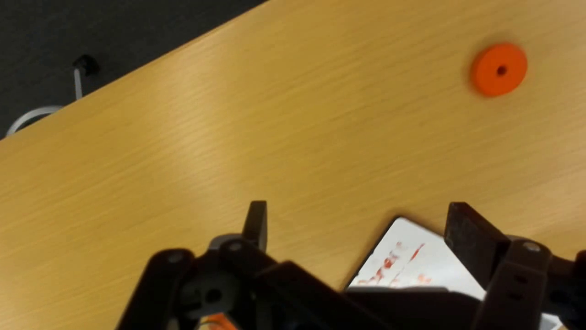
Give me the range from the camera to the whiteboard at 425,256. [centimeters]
31.1 centimeters
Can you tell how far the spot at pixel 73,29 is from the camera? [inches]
52.0 inches
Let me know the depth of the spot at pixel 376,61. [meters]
0.262 meters
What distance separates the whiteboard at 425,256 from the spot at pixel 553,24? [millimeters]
209 millimeters
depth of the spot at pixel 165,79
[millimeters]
279 millimeters
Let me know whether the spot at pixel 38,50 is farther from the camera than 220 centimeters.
Nope
